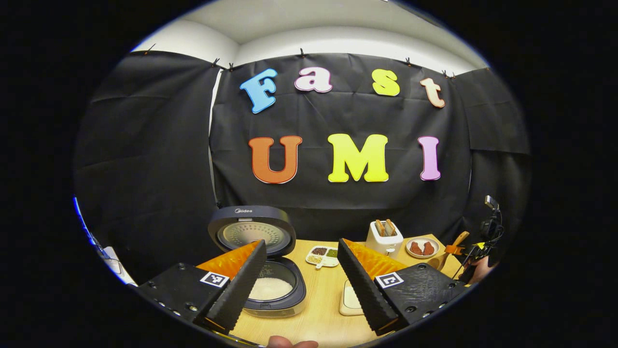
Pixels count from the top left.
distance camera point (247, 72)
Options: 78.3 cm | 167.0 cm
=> 78.3 cm
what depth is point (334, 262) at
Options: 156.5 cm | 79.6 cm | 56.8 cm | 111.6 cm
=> 56.8 cm
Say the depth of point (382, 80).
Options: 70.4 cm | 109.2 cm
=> 70.4 cm
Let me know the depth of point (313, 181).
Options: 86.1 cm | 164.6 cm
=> 86.1 cm
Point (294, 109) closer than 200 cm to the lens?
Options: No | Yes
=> Yes
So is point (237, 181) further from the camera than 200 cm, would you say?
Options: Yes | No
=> No
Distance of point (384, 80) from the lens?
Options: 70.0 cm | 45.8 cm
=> 70.0 cm
